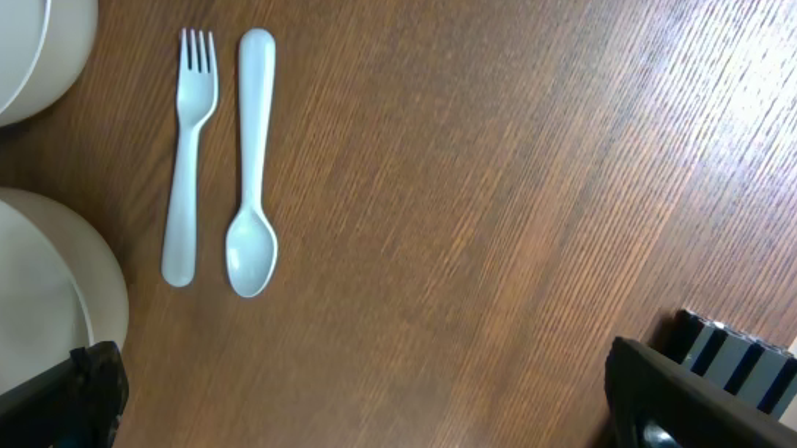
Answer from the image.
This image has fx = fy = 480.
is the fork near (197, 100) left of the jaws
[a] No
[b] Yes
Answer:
[b] Yes
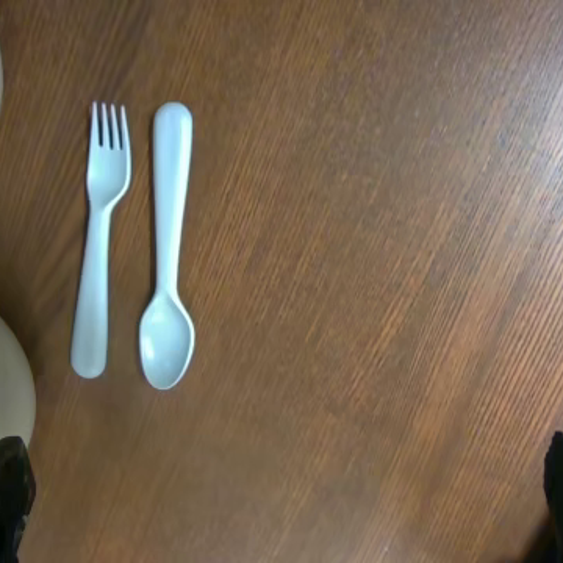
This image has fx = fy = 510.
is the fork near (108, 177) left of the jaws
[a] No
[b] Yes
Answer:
[b] Yes
